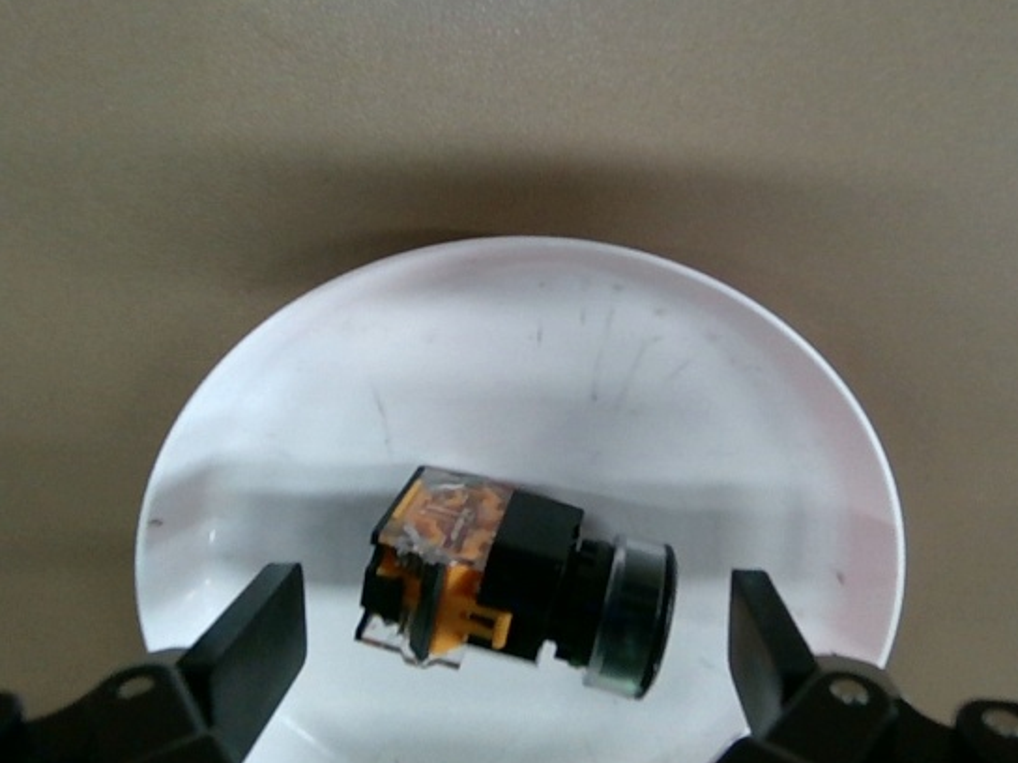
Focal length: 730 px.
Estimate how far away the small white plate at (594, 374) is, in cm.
17.1
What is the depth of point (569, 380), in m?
0.18
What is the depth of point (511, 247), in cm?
15.3
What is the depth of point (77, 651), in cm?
19.8
